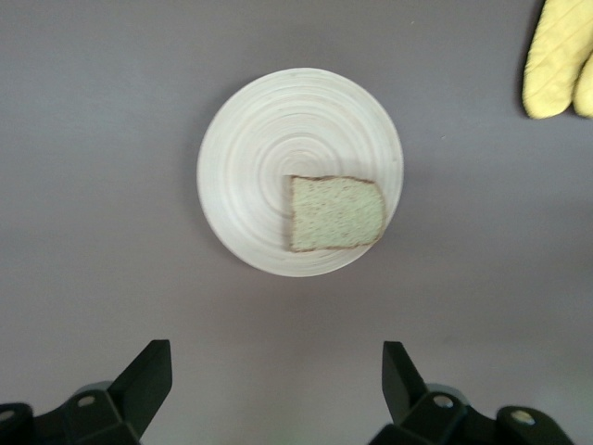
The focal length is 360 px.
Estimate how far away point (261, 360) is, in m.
0.624
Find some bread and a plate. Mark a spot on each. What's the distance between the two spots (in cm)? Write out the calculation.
Bread: at (338, 210), depth ≈ 54.2 cm
Plate: at (299, 120), depth ≈ 52.6 cm
Difference in the image plane ≈ 14.3 cm
Depth difference = 54.2 - 52.6 = 1.6 cm
Straight-line distance = √(difference in the image plane² + depth difference²) = √(14.3² + 1.6²) = 14.4 cm
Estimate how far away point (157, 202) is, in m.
0.534
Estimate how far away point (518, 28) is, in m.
0.566
